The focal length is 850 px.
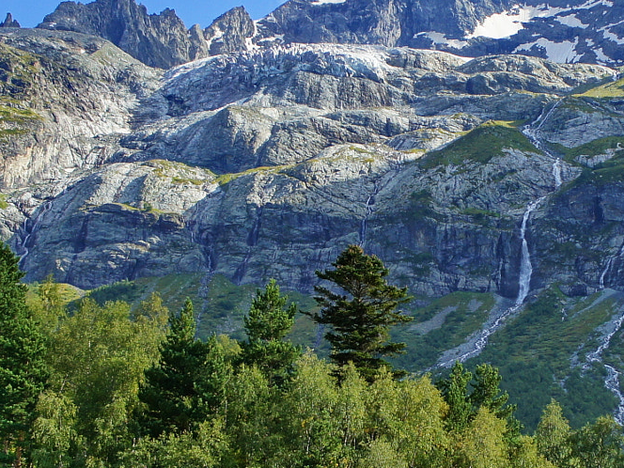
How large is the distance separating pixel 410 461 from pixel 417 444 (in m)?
0.77

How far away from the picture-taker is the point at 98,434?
4648cm

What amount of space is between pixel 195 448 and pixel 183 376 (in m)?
9.01

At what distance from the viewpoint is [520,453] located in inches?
1628

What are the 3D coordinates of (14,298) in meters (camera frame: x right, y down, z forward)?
(-16.11, 3.76, 54.30)

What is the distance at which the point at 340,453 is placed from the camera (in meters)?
34.5

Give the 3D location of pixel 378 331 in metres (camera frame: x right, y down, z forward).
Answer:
(3.99, 5.48, 47.95)

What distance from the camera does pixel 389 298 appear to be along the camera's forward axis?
48880 millimetres

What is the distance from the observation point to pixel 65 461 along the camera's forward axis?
4564 centimetres

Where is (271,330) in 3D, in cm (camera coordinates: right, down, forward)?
(-176, 529, 4809)

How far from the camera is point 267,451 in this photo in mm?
36512

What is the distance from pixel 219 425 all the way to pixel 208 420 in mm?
2445

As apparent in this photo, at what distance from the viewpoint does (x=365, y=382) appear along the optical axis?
41757mm

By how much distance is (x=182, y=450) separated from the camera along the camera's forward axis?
37.3 meters

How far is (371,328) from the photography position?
157 ft
